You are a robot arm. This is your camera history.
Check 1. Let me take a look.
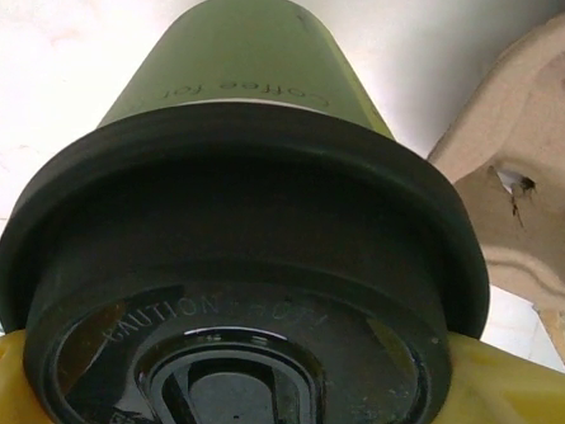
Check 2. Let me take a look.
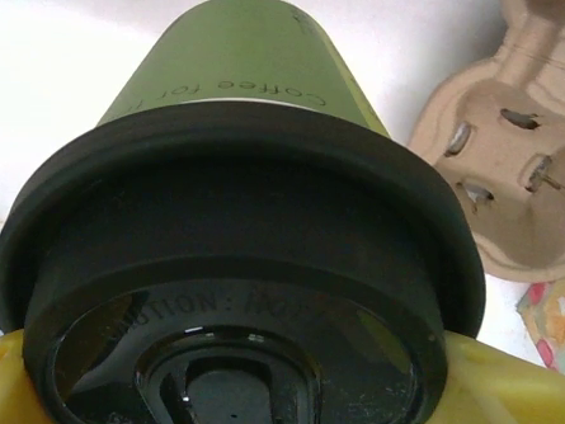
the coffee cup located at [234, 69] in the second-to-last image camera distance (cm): 9.1
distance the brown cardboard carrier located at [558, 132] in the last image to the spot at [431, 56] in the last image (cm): 7.9
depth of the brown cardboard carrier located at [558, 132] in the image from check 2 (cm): 28.2
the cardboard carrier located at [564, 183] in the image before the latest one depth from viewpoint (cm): 22.0
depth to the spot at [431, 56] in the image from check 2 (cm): 28.5
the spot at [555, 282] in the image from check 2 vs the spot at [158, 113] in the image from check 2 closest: spot at [158, 113] in the image from check 2
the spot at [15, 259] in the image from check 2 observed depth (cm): 7.7
